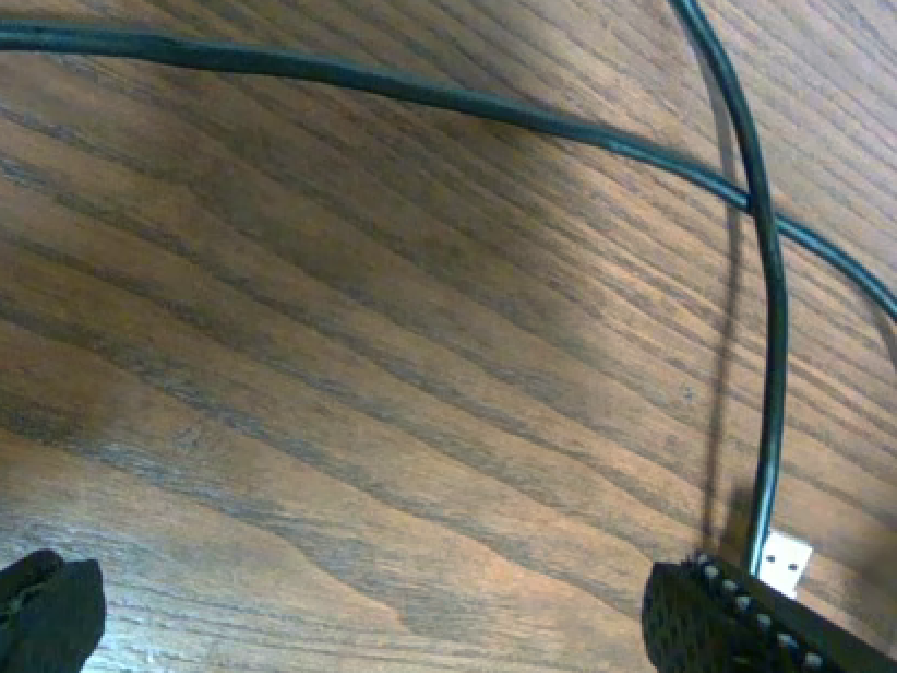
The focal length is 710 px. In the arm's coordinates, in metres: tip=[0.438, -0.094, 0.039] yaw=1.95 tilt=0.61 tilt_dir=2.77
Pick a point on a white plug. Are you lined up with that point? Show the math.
White plug: at (788, 553)
Where the gripper would land if lowered straight down: (270, 512)
Gap right in the picture: about 0.152 m
Gap up in the picture: about -0.027 m
Picture right, in the arm's axes = (cos(yaw), sin(yaw)) = (cos(1.95), sin(1.95)) = (-0.370, 0.929)
Picture up, in the arm's axes = (-sin(yaw), cos(yaw)) = (-0.929, -0.370)
Move = gap right * picture right + gap up * picture up = 0.152 * (-0.370, 0.929) + (-0.027) * (-0.929, -0.370) = (-0.031, 0.151) m
Target = tip + move = (0.438, -0.094) + (-0.031, 0.151) = (0.407, 0.057) m
Length of the move = sqrt((-0.031)^2 + 0.151^2) = 0.154 m
Lined up (within 0.02 m)? 0.154 >= 0.02, so no
